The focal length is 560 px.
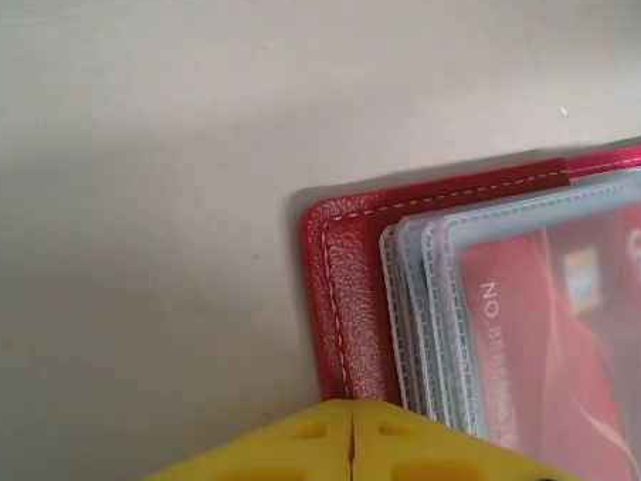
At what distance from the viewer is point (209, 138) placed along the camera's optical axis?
8.5 cm

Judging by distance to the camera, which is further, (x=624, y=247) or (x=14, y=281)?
(x=624, y=247)

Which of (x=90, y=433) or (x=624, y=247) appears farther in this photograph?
(x=624, y=247)

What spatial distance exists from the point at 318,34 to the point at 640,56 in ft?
0.27

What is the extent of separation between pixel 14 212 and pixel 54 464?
35mm

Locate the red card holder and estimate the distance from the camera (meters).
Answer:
(356,291), 0.093 meters

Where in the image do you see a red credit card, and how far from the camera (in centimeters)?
(555, 332), 9.7 centimeters

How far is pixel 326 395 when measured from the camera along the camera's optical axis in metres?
0.09

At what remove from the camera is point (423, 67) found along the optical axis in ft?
0.33

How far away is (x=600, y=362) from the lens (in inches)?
4.03

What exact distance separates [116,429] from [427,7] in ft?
0.28

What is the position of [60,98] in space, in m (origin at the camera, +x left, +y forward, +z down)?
(0.036, 0.076, -0.019)

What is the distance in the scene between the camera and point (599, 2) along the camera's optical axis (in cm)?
11.7

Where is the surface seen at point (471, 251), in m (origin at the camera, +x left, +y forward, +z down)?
(-0.024, 0.089, 0.002)

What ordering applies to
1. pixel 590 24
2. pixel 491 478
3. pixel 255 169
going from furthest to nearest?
pixel 590 24, pixel 255 169, pixel 491 478

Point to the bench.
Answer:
(172, 91)

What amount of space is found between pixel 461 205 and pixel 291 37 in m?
0.04

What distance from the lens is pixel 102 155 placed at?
79 millimetres

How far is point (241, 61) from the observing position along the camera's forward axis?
0.283 feet

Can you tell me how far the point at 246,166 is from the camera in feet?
0.29
